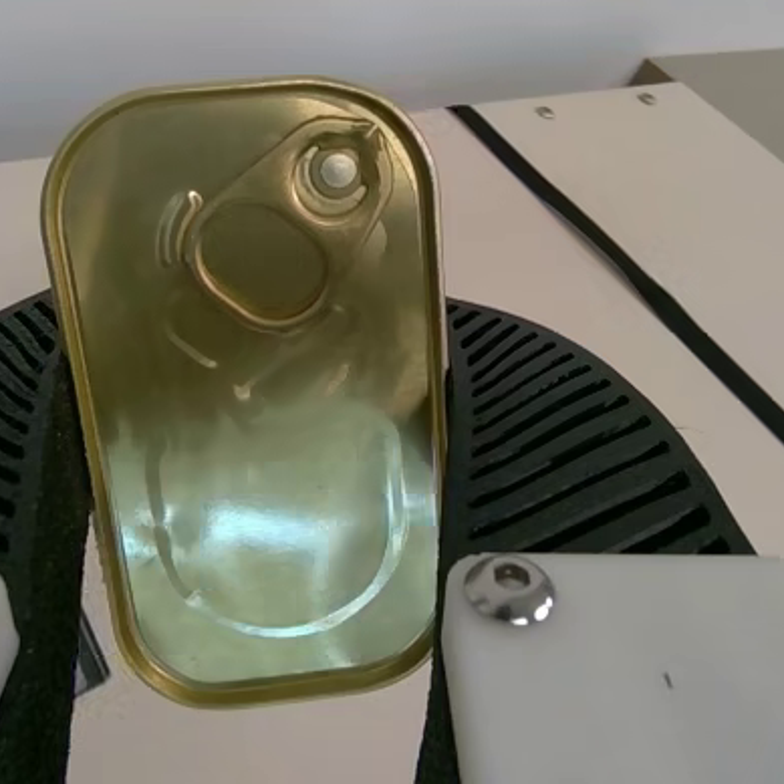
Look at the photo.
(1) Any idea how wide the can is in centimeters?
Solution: 5 cm
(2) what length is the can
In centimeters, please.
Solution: 9 cm
